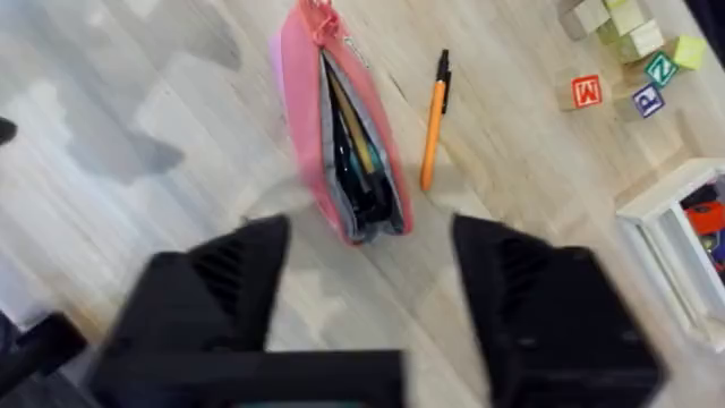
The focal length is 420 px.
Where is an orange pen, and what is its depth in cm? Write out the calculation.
Location: (438, 103)
Endpoints: (425, 191), (448, 50)
Span in the image = sqrt((448 - 425)**2 + (191 - 50)**2) = 143 px
Physical span ~ 14.6 cm
Depth = focal length * physical span / span in the image = 420 * 14.6 / 143 = 42.9 cm
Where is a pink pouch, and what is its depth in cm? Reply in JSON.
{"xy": [348, 160], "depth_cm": 39.7}
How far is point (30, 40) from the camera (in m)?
0.387
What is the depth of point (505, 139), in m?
0.447
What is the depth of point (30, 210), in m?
0.401
